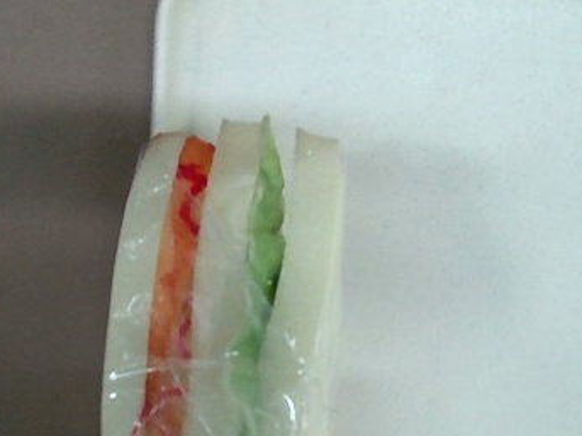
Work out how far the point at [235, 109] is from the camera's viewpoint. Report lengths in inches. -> ~8.8 in
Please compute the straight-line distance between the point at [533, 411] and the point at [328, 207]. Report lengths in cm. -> ~14.7 cm
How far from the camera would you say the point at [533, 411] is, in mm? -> ~240 mm
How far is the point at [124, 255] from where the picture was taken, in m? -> ~0.131 m
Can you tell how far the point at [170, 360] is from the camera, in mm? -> ~119 mm
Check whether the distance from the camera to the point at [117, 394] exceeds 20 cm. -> no
